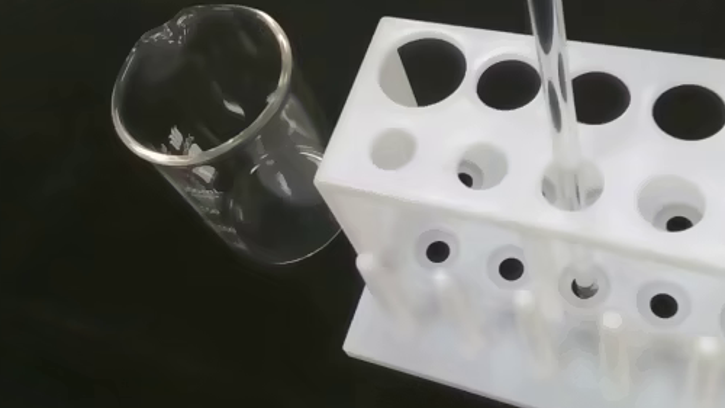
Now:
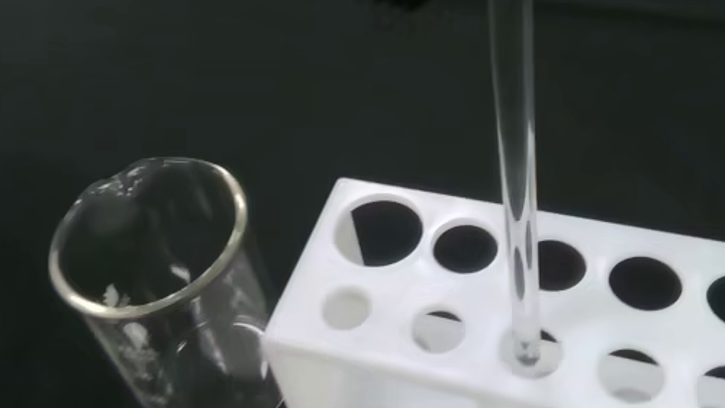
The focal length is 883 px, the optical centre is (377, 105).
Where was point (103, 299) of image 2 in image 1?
[169, 141]
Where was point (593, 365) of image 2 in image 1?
[635, 196]
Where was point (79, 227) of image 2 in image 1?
[134, 77]
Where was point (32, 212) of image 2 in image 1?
[97, 52]
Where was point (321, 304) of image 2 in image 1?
[368, 146]
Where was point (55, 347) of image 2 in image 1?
[133, 180]
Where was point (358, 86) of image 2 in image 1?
out of view
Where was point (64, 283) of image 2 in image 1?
[128, 135]
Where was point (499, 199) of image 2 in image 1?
[551, 18]
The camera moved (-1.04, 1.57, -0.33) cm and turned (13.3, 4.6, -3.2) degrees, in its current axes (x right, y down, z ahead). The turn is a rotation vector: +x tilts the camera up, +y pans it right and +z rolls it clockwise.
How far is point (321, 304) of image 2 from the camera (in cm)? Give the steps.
In image 1: (368, 146)
Lens distortion: small
Without the rotation = (368, 146) rotated by (-13.3, -4.6, 3.2) degrees = (287, 355)
Disparity in y = 355 - 304 = 51 px
Pixels from centre = 355 - 105 = 250 px
Depth = (focal length * move down - pixels from centre * move ahead) / disparity = (883 * 1.57 - 250 * (-0.33)) / 51 = (1386.31 - (-82.5)) / 51 = 1468.81 / 51 = 28.8 cm
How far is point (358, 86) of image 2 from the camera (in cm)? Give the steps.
In image 1: out of view, so can't triangulate
Depth by eye ~ 49.5 cm
